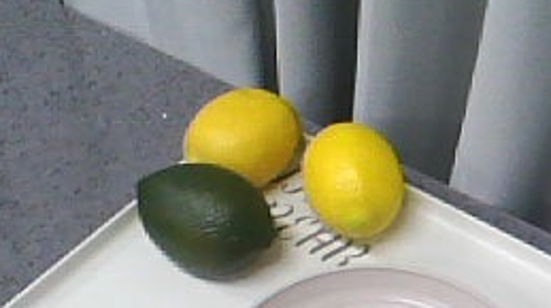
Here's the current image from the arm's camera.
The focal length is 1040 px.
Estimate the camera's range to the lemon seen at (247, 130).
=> 68.1 cm
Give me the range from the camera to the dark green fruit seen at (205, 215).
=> 62.2 cm
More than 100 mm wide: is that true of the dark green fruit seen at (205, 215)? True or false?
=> False
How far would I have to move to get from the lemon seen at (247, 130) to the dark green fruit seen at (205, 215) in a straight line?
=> 8.1 cm
